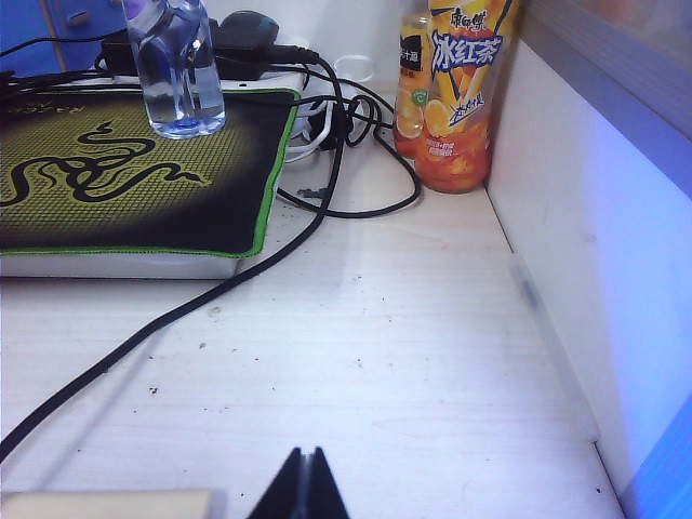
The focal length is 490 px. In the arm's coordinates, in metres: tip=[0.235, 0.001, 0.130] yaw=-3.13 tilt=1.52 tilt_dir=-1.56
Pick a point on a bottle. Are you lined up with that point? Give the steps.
Bottle: pixel (169, 32)
Where the gripper would land, going straight down: below the image
Offset right in the image ~ -0.120 m
Offset up in the image ~ 0.297 m
Image right, in the arm's axes = (cos(yaw), sin(yaw)) = (cos(-3.13), sin(-3.13)) = (-1.000, -0.012)
Image up, in the arm's axes = (-sin(yaw), cos(yaw)) = (0.012, -1.000)
Move = offset right * image right + offset up * image up = -0.120 * (-1.000, -0.012) + 0.297 * (0.012, -1.000) = (0.124, -0.296) m
New position = tip + move = (0.235, 0.001) + (0.124, -0.296) = (0.359, -0.295) m
Length of the move = sqrt(0.124**2 + (-0.296)**2) = 0.321 m
Lined up (within 0.02 m)? 0.321 >= 0.02, so no
